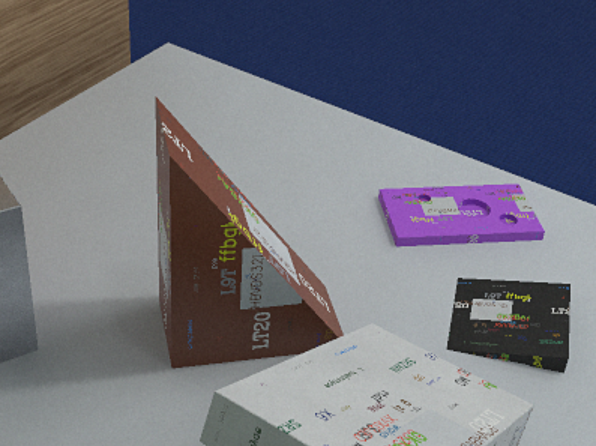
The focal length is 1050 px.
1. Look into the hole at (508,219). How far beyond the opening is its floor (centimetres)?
0.5
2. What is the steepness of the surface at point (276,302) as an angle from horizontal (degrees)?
90
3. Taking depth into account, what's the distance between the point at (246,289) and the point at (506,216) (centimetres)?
27.8
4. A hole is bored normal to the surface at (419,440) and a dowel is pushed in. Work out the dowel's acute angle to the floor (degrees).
67
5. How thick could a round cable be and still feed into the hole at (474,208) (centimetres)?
2.7
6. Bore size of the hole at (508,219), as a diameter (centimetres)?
1.5
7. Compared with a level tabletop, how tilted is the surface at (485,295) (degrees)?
10
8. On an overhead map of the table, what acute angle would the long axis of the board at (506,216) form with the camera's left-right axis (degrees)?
9
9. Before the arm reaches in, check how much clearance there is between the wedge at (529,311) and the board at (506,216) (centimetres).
4.1
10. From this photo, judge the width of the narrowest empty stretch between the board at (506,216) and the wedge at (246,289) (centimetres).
7.7
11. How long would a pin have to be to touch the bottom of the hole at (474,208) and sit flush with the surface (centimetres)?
0.6
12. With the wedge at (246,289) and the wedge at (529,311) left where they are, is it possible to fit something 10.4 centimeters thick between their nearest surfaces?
no
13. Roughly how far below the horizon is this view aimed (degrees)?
37
